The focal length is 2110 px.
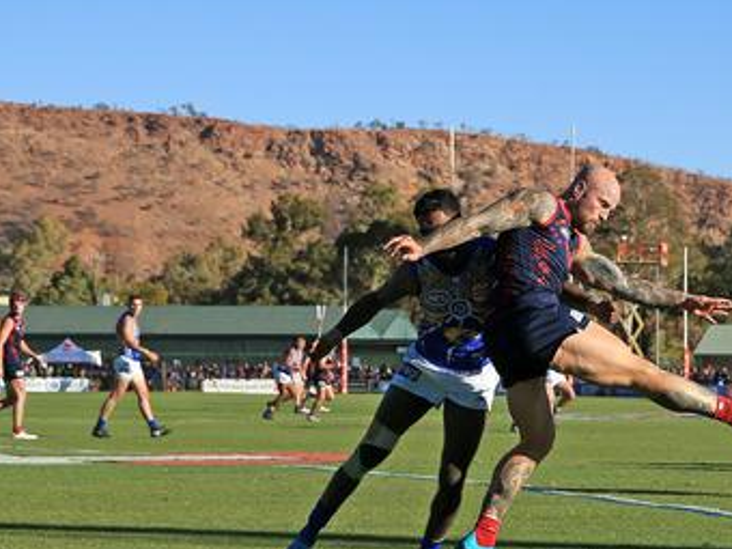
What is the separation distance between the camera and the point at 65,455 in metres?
25.6

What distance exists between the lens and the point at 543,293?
1041cm

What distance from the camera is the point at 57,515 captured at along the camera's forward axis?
50.6 feet

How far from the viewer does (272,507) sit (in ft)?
54.0

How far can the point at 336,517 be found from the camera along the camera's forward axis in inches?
596

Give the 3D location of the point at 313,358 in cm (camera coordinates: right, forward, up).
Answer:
(-29, 1182, -47)

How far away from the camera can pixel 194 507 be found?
1637 cm

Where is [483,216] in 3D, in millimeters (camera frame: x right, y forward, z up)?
(566, 10155, 281)

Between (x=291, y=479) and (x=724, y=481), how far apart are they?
4290 mm

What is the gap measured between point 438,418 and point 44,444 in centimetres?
1616

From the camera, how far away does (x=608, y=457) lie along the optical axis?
2595 cm

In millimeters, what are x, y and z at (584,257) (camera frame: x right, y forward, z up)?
(1145, 11007, 90)

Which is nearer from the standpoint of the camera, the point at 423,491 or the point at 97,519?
the point at 97,519

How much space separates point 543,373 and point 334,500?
1.43 metres

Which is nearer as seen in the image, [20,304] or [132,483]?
[132,483]

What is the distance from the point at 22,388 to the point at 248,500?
14.4 metres

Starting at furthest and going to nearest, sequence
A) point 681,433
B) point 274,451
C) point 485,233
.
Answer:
point 681,433, point 274,451, point 485,233

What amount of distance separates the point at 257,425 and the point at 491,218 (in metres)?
30.2

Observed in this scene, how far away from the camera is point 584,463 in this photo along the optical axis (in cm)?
2409

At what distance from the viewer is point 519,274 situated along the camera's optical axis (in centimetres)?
1042

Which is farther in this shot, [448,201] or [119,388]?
[119,388]

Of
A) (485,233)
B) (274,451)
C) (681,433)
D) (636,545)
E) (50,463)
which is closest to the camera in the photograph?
(485,233)

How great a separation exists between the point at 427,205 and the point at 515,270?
2.38ft
